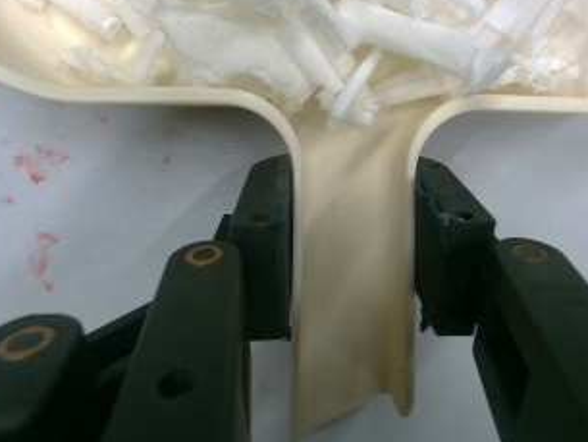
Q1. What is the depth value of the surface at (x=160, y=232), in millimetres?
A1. The surface at (x=160, y=232) sits 110mm from the camera.

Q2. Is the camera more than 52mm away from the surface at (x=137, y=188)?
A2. yes

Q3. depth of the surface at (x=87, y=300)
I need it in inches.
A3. From the viewpoint of this photo, the surface at (x=87, y=300) is 4.4in away.

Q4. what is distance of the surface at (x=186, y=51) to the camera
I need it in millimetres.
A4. The surface at (x=186, y=51) sits 86mm from the camera.

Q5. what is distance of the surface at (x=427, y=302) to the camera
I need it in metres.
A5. The depth of the surface at (x=427, y=302) is 0.077m.

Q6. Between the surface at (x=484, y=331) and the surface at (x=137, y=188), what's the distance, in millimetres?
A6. A string stretched from the surface at (x=484, y=331) to the surface at (x=137, y=188) would measure 86mm.

